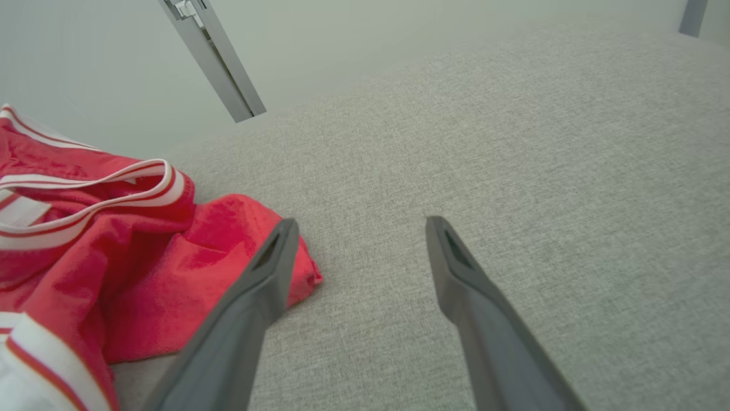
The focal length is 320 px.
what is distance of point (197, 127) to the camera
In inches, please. 26.8 inches from the camera.
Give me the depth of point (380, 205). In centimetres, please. The camera is 20.9 centimetres from point (380, 205).
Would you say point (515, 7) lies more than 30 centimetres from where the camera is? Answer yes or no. Yes
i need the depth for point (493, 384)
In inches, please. The camera is 2.5 inches from point (493, 384).
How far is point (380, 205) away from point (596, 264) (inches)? Approximately 4.6 inches.
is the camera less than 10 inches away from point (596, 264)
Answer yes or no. Yes
